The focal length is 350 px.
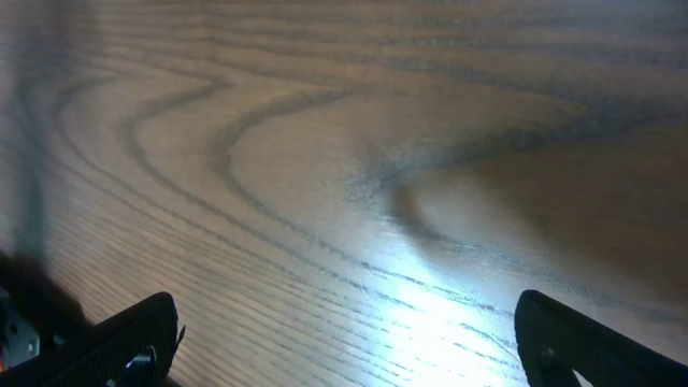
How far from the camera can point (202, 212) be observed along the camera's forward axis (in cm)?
21.6

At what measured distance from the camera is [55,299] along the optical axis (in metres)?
0.317

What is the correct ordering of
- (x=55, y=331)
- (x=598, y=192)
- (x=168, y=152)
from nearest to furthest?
(x=598, y=192), (x=168, y=152), (x=55, y=331)

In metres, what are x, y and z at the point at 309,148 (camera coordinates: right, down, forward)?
(-0.016, -0.022, 0.176)

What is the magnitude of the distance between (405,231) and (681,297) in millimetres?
92

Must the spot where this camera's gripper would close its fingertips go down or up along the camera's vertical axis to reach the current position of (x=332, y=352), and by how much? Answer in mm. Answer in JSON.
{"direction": "down", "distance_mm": 45}

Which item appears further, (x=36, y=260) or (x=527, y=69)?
(x=36, y=260)

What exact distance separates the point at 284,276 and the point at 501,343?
0.352ft

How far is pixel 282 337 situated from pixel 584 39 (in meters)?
0.189

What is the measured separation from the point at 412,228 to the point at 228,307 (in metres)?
0.126

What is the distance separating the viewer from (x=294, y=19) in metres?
0.177

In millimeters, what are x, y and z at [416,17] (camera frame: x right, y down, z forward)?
(32, -74, 147)

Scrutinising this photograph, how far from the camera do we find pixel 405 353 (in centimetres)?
15.5

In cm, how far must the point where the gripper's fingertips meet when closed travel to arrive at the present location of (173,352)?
4.7

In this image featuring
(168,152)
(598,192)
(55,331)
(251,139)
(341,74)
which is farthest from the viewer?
(55,331)

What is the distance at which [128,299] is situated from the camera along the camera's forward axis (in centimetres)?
25.9

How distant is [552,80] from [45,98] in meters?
0.391

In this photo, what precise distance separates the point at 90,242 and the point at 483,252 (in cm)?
29.9

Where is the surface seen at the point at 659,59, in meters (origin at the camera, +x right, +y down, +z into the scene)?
(0.101, -0.042, 0.110)

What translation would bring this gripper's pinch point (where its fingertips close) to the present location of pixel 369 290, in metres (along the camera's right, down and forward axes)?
(0.014, 0.011, 0.068)

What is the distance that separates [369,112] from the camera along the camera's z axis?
0.523 feet

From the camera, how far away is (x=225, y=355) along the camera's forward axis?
0.695 ft

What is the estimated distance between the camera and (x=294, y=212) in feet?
0.597

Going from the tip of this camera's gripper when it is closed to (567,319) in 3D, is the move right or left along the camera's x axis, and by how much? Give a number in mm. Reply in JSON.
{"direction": "right", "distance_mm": 49}

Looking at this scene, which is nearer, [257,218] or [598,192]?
[598,192]

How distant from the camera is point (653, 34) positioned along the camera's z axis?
0.111 metres
